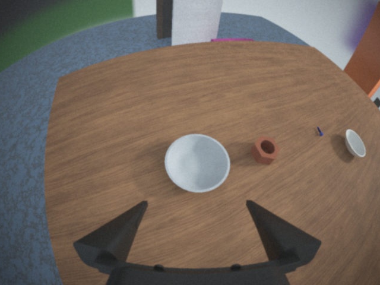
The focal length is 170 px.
[request] Which side of the fingers is the bowl located at <197, 162> on, and how far over?
[reply] right: 0.1 cm
[request] Move the end effector until it points at the nut — how far in each direction, sideways and vertical?
[reply] right: 11.6 cm and up: 1.4 cm
[request] the bolt relative to the jaws, all three axes please
[reply] right: 26.6 cm, up: 3.4 cm and forward: 17.8 cm
[request] Robot self-check: advance 22 cm in gripper direction; still short of the bowl located at <197, 162>?
[reply] no
